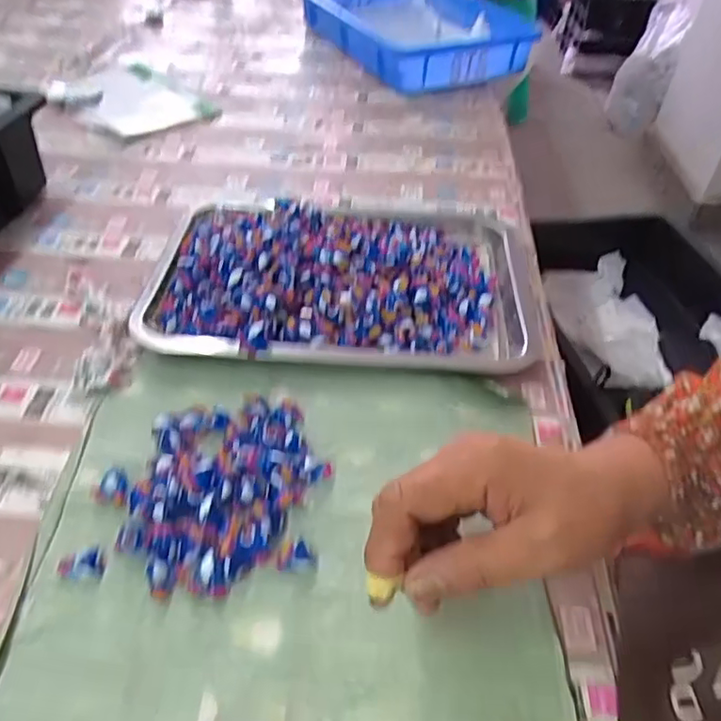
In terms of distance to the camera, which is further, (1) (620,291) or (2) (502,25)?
(1) (620,291)

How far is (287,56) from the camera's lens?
2.905 ft

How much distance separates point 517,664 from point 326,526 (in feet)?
0.416

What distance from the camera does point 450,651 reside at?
0.304 metres

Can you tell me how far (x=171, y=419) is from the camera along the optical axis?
39.0cm

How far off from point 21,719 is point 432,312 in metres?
0.359

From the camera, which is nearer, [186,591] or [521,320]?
[186,591]

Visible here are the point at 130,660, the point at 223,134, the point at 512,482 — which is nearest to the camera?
the point at 512,482

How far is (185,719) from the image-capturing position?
0.918 feet

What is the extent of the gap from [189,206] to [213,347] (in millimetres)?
229

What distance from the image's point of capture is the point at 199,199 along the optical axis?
61.4cm

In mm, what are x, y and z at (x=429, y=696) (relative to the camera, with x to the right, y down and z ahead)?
(33, 163, 289)

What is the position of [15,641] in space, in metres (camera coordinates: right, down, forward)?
(-0.177, 0.144, 0.307)

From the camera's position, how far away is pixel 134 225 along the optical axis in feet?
1.875

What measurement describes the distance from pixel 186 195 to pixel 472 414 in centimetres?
38.7

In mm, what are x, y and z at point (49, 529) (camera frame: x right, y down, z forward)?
(-183, 99, 351)

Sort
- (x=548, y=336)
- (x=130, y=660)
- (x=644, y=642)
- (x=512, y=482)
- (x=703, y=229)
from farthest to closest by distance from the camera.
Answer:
(x=703, y=229), (x=548, y=336), (x=644, y=642), (x=130, y=660), (x=512, y=482)

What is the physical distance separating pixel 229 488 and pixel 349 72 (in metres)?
0.696

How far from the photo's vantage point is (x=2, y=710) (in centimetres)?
28.2

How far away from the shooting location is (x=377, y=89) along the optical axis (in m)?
0.823

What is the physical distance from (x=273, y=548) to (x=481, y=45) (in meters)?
0.716

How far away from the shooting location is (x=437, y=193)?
2.135 feet

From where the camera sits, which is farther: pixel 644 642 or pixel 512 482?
pixel 644 642
